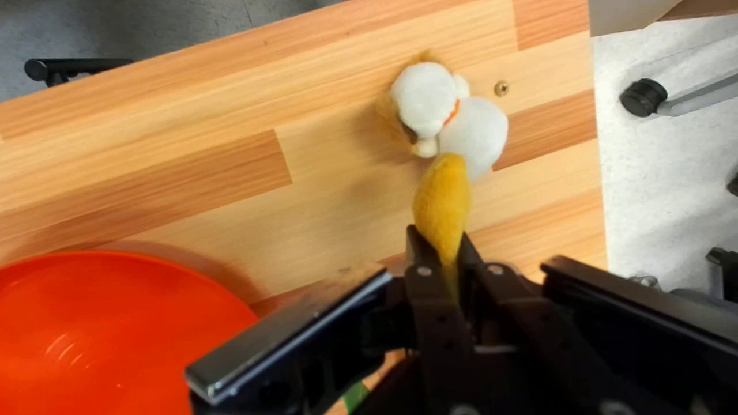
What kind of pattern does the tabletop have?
It has a wood-grain pattern of planks in lighter and darker tan shades.
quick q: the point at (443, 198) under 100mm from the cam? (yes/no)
No.
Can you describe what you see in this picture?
A black gripper is over a wood-patterned table with a white plush toy, a yellow fuzzy object near the jaws, and a shiny orange-red dish at the lower left.
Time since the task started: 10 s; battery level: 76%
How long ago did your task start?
Your task started 10 seconds ago.
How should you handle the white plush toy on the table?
Grip it gently around its soft body so that it isn't squashed or torn.
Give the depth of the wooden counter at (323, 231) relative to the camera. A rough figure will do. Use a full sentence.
The camera sees the wooden counter at (323, 231) at a depth of 237mm.
